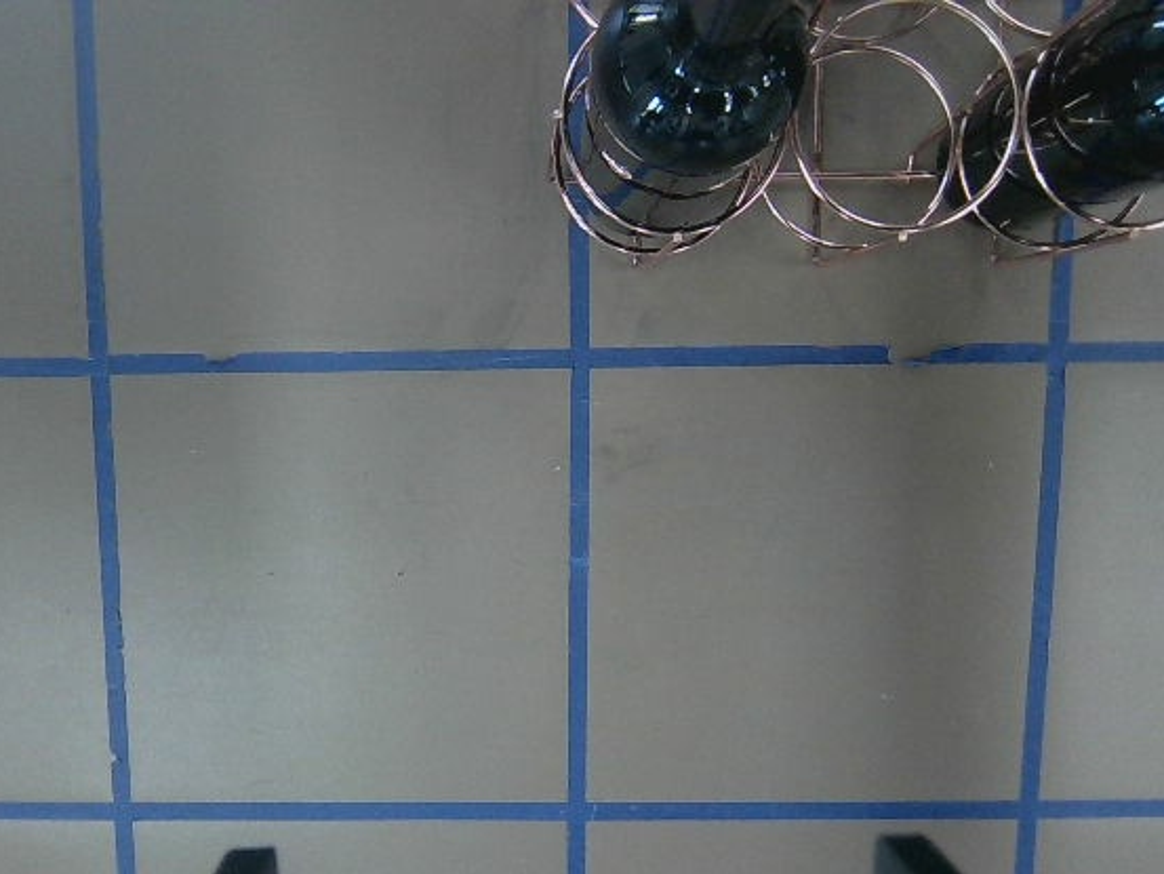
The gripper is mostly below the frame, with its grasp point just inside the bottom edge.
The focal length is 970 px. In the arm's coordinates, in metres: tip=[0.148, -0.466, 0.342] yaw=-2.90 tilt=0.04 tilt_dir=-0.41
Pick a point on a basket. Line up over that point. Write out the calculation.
Basket: pixel (872, 190)
Where the gripper would land: (545, 572)
Gap right in the image ~ 0.164 m
Gap up in the image ~ 0.187 m
Image right, in the arm's axes = (cos(yaw), sin(yaw)) = (cos(-2.90), sin(-2.90)) = (-0.971, -0.239)
Image up, in the arm's axes = (-sin(yaw), cos(yaw)) = (0.239, -0.971)
Move = gap right * image right + gap up * image up = 0.164 * (-0.971, -0.239) + 0.187 * (0.239, -0.971) = (-0.115, -0.221) m
Target = tip + move = (0.148, -0.466) + (-0.115, -0.221) = (0.033, -0.687) m
Distance to move = sqrt((-0.115)**2 + (-0.221)**2) = 0.249 m
Lined up already (within 0.02 m)? 0.249 >= 0.02, so no
